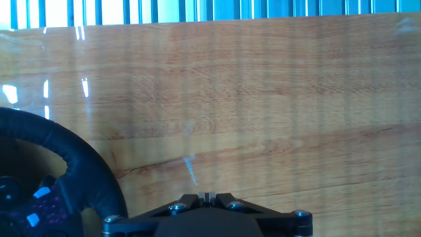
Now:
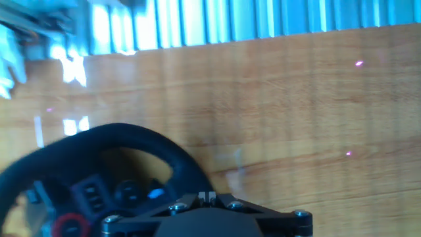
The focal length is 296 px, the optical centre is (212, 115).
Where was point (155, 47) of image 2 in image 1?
[66, 25]
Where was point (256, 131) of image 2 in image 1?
[178, 123]
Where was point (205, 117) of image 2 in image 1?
[122, 106]
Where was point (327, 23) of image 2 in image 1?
[257, 10]
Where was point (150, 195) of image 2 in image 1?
[36, 194]
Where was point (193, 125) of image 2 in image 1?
[108, 115]
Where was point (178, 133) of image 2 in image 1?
[89, 125]
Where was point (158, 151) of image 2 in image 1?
[51, 142]
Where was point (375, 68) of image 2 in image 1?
[302, 59]
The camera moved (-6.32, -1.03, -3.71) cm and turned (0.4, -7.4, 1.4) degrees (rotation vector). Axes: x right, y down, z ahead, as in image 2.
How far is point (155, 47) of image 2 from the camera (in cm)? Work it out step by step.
Same point in image 1: (66, 25)
Lens distortion: small
Without the rotation = (66, 25) rotated by (-0.4, 7.4, -1.4) degrees = (109, 35)
Shift in x = 109 − 155 = -46 px
Pixels from centre = 109 − 212 = -103 px
Depth = (focal length × move right − pixels from centre × move ahead) ÷ shift = (296 × (-6.32) − (-103) × (-3.71)) ÷ (-46) = (-1870.72 − 382.13) ÷ (-46) = -2252.85 ÷ (-46) = 49.0 cm
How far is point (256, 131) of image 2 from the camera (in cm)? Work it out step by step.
Same point in image 1: (178, 123)
Lens distortion: small
Without the rotation = (178, 123) rotated by (-0.4, 7.4, -1.4) degrees = (217, 125)
Shift in x = 217 − 256 = -39 px
Pixels from centre = 217 − 212 = 5 px
Depth = (focal length × move right − pixels from centre × move ahead) ÷ shift = (296 × (-6.32) − 5 × (-3.71)) ÷ (-39) = (-1870.72 − (-18.55)) ÷ (-39) = -1852.17 ÷ (-39) = 47.5 cm
